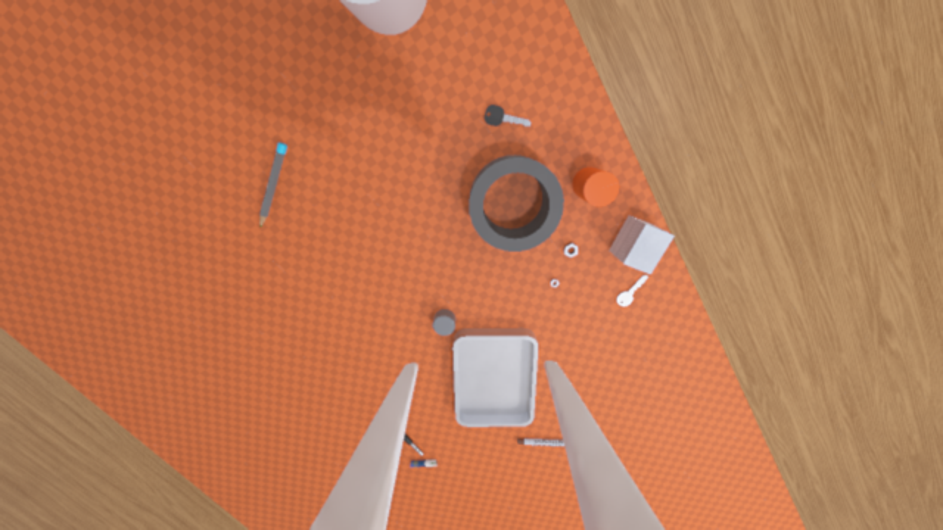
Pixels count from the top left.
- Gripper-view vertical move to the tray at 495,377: down
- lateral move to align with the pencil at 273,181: 0.25 m to the left
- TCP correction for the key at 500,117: 0.03 m to the right, 0.11 m up
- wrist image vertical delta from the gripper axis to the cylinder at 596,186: 0.04 m up
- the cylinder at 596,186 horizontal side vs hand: right
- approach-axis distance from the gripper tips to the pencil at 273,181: 0.30 m
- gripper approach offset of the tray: 0.29 m
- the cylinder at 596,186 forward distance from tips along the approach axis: 0.26 m
